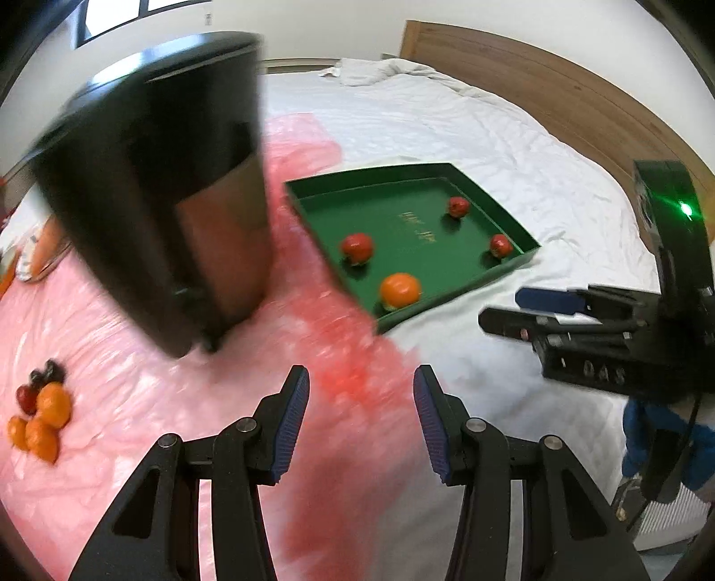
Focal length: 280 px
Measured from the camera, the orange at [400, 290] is 0.238 metres away.
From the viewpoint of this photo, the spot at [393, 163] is 0.431 metres away.
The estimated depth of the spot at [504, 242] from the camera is 0.320 metres.
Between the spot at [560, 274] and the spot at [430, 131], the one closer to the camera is the spot at [560, 274].
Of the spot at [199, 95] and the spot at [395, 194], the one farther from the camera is the spot at [395, 194].
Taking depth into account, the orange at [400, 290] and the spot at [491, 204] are 0.270 metres apart.
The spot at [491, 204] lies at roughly 0.382 metres from the camera.
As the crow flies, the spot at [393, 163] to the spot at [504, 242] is 0.236 metres.
